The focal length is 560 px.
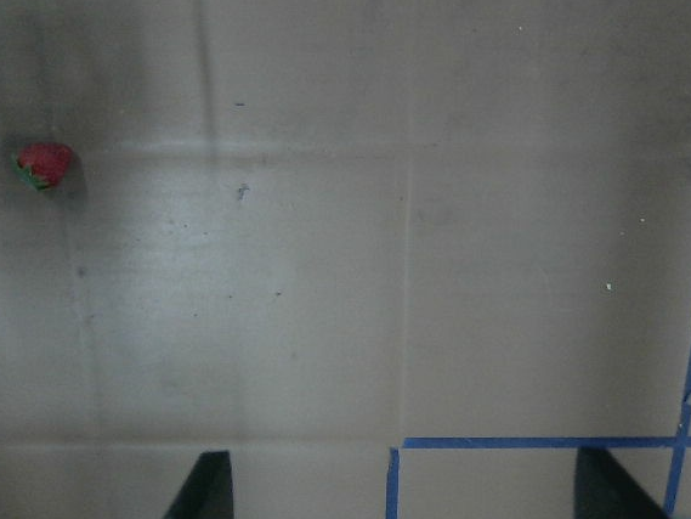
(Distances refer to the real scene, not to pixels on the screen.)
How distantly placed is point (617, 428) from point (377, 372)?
20.4 centimetres

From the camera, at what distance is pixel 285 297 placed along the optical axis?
0.43 meters

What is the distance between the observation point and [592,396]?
0.45 metres

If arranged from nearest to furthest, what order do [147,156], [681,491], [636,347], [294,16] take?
[294,16], [147,156], [636,347], [681,491]

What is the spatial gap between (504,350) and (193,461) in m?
0.27

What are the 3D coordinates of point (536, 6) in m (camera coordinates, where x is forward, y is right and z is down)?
(0.375, 0.128, -0.169)

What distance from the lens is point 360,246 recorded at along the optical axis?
16.54 inches

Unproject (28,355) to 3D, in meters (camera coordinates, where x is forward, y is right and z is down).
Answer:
(0.446, -0.248, 0.075)

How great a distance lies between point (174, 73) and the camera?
39.1cm

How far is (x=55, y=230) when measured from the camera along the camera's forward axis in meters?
0.42

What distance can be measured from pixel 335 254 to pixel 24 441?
30.1 cm

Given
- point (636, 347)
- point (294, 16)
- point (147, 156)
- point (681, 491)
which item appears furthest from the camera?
point (681, 491)

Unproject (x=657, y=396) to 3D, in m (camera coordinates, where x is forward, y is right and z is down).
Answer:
(0.448, 0.252, 0.111)

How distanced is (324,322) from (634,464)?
11.30 inches

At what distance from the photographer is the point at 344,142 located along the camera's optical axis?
401 mm

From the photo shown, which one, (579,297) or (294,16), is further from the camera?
(579,297)

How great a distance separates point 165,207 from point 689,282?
0.40 m

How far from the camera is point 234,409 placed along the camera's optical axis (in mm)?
457

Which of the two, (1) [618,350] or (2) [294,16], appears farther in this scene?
(1) [618,350]

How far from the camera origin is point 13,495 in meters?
0.48

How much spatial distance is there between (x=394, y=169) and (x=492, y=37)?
11.1cm

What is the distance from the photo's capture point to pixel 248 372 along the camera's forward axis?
1.470 feet

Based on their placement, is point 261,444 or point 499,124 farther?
point 261,444
